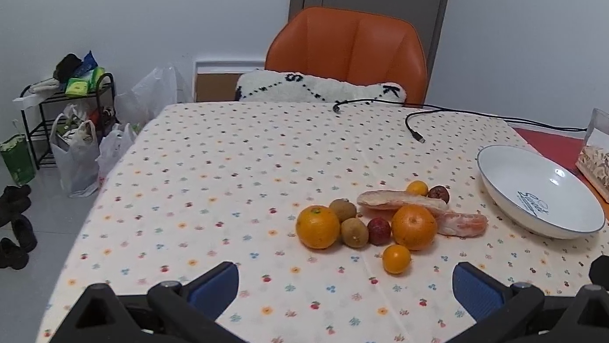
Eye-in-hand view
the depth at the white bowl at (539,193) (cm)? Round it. roughly 43 cm
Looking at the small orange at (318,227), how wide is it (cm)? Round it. roughly 4 cm
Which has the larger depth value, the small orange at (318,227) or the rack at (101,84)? the rack
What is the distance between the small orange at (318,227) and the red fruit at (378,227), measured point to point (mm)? roughly 60 mm
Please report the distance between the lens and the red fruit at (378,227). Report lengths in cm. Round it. roughly 30 cm
